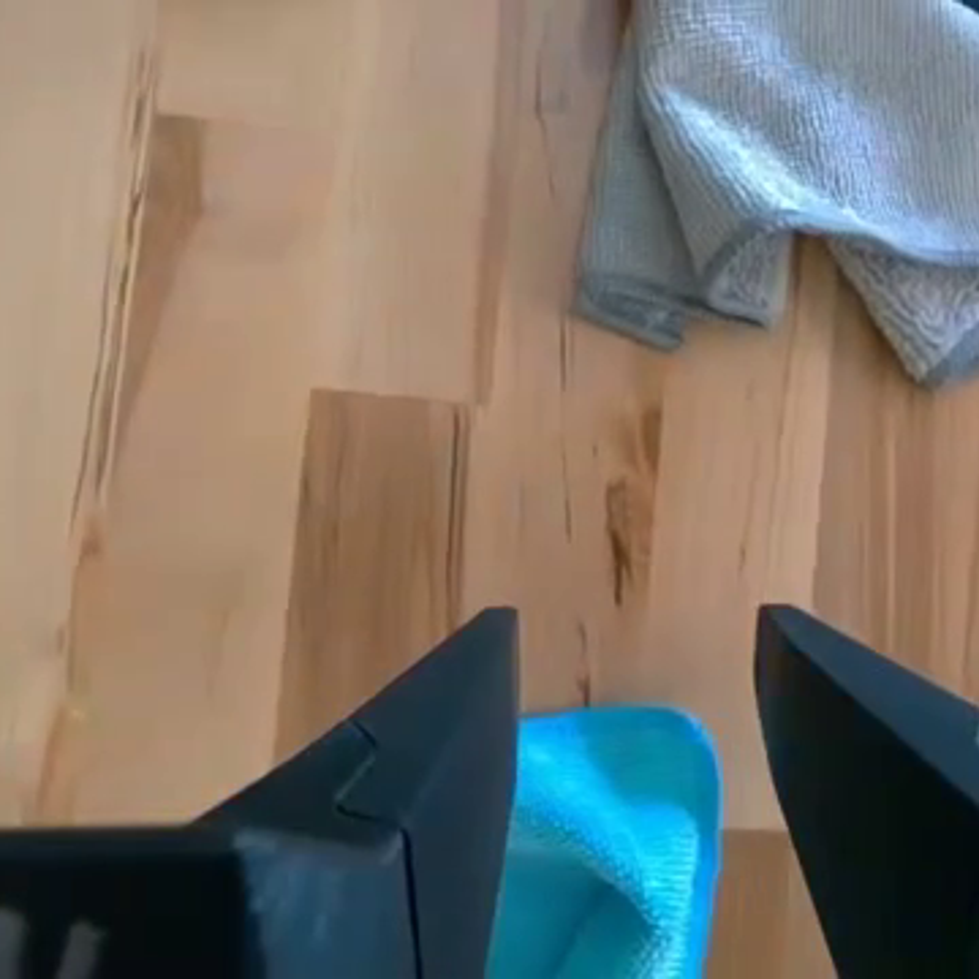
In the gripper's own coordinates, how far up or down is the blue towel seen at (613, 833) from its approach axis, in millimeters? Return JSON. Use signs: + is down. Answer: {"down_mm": 80}
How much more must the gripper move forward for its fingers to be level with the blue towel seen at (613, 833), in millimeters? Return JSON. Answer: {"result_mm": 57}
